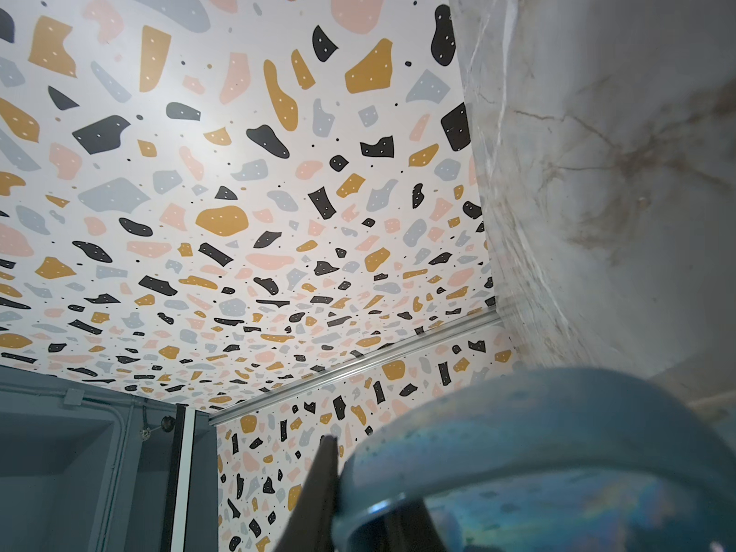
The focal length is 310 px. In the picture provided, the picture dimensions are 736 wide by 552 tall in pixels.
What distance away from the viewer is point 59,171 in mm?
325

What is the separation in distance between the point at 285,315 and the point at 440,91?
0.48 metres

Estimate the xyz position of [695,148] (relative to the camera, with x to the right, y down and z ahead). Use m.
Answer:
(0.090, -0.033, 0.088)

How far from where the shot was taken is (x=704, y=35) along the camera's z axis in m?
0.07

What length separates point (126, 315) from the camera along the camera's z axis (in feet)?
1.78

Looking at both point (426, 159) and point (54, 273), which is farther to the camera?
point (54, 273)

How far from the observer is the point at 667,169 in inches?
3.95

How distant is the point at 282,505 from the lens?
845 millimetres

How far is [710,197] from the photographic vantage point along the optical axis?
9.0 centimetres

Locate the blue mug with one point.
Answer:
[546,430]

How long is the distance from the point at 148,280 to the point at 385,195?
0.40 metres

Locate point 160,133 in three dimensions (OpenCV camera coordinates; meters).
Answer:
(-0.215, -0.139, 0.313)

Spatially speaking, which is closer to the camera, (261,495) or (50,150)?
(50,150)

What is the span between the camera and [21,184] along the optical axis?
0.33 m

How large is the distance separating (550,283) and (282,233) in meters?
0.35

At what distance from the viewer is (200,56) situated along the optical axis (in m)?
0.27

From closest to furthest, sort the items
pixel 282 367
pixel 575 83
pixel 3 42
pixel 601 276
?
pixel 575 83 → pixel 601 276 → pixel 3 42 → pixel 282 367

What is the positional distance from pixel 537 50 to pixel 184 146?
0.34m
